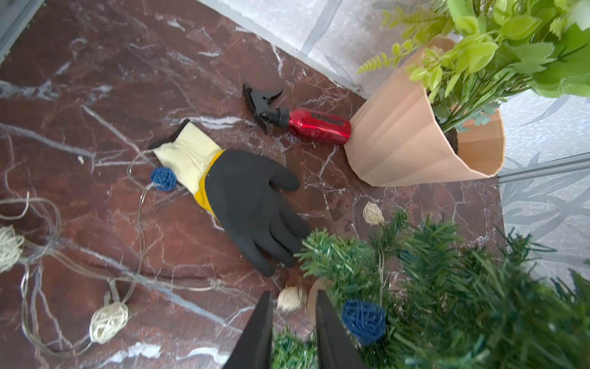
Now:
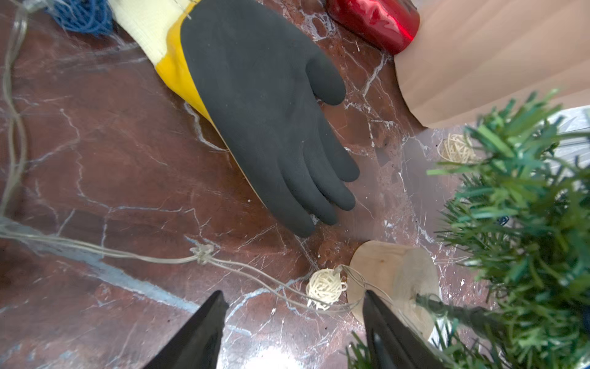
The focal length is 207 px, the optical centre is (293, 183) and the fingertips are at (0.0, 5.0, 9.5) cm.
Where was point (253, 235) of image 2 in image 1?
[244, 275]
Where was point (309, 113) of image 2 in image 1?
[272, 205]
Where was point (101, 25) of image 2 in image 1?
[172, 187]
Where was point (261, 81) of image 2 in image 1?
[243, 196]
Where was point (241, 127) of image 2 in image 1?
[232, 224]
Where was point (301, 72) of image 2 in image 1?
[266, 185]
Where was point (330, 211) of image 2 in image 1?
[289, 260]
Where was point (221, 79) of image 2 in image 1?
[222, 202]
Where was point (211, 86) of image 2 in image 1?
[217, 206]
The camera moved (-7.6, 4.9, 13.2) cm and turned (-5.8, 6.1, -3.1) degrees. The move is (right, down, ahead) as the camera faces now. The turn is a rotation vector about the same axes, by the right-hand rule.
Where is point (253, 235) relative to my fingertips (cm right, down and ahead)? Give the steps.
Match in image 1: (244, 275)
Lens distortion: small
With the camera's turn undone = (244, 275) rotated by (5.8, -6.1, 3.1) degrees = (218, 250)
Parallax in x = 218 − 253 = -35 px
Pixels from centre = 218 − 293 = -75 px
Depth = (focal length × move right − pixels from centre × move ahead) ÷ parallax = (207 × (-7.6) − (-75) × 13.2) ÷ (-35) = (-1573.2 − (-990)) ÷ (-35) = -583.2 ÷ (-35) = 16.7 cm
Right of the camera ≈ -3.2 cm
Down from the camera ≈ 3.9 cm
Offset = (right, down, depth) − fingertips = (-3.2, 3.9, 16.7) − (0.0, 5.0, 9.5) = (-3.2, -1.1, 7.2) cm
Is that point where the fingertips would close? no
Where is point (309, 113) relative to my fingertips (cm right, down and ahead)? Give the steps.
Match in image 1: (272, 205)
Lens distortion: small, but non-square pixels can throw off triangulation
Depth by eye ≈ 16.2 cm
Right of the camera ≈ 1.3 cm
Down from the camera ≈ -5.1 cm
Offset = (right, down, depth) − fingertips = (1.3, -5.1, 16.2) − (0.0, 5.0, 9.5) = (1.3, -10.1, 6.7) cm
Is that point where the fingertips would close? no
